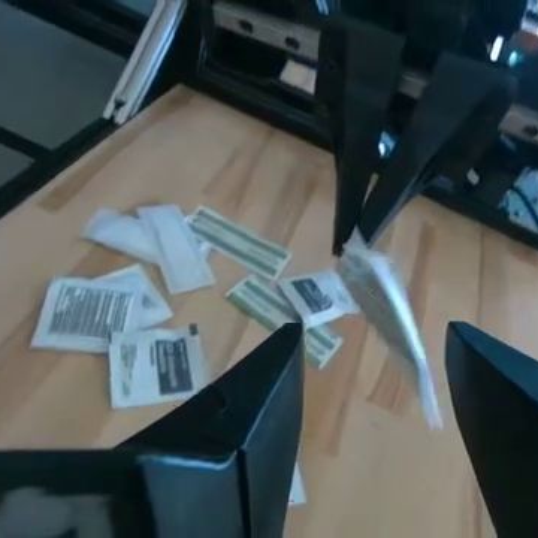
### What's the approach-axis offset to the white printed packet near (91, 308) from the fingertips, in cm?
About 18.3 cm.

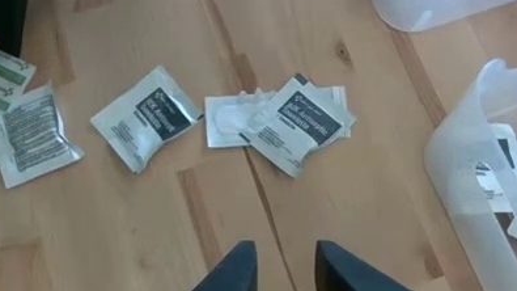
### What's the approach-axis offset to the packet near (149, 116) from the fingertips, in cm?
About 17.0 cm.

